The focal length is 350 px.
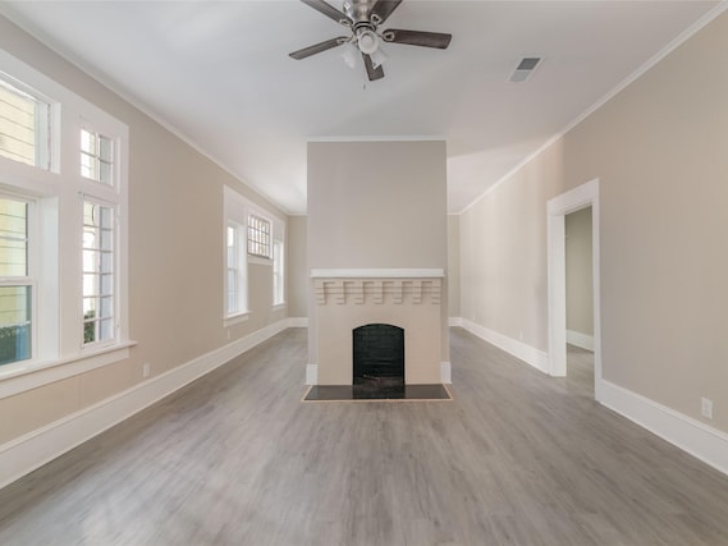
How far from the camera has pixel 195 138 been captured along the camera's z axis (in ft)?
14.3

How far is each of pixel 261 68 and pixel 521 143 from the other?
3.16m

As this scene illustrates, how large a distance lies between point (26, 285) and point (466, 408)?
3591mm

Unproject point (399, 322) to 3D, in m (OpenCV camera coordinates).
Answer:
(0.43, 0.59, 4.14)

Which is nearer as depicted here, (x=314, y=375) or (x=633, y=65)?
(x=633, y=65)

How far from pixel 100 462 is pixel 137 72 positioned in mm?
2940

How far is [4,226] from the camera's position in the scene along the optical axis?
243 centimetres

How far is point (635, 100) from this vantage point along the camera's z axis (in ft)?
9.38

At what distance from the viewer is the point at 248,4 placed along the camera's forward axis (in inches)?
85.7

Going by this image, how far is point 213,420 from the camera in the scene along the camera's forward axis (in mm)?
3206

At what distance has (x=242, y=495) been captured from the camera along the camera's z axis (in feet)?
6.86

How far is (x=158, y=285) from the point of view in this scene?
3792 millimetres

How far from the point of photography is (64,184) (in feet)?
8.84

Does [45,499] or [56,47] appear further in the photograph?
[56,47]

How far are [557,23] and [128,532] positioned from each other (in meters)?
3.83

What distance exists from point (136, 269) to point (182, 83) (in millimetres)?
1726

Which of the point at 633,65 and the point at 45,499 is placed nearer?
the point at 45,499

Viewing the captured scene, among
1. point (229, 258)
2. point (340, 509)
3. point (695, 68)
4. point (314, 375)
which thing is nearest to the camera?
point (340, 509)

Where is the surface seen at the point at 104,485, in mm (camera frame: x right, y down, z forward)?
(-1567, 1289, 2233)

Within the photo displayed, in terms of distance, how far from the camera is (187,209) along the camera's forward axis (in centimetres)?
437

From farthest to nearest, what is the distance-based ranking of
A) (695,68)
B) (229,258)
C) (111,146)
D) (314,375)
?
(229,258)
(314,375)
(111,146)
(695,68)

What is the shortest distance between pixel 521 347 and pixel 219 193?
16.4ft

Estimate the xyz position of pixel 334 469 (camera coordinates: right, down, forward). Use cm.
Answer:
(-18, 129, 234)
